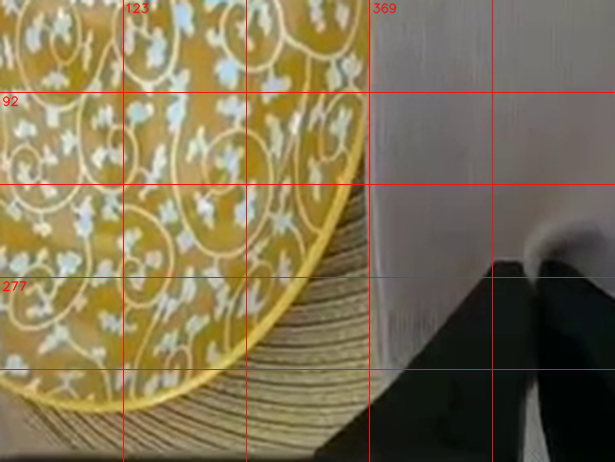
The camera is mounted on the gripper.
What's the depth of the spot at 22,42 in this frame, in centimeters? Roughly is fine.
about 23cm

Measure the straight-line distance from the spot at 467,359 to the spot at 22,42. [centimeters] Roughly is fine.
about 20cm

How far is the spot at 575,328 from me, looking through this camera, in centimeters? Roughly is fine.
about 8cm

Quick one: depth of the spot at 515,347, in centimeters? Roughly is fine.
about 8cm

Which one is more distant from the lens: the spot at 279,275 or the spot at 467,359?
the spot at 279,275

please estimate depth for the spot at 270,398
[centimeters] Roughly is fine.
about 21cm

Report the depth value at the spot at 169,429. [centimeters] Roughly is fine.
about 24cm

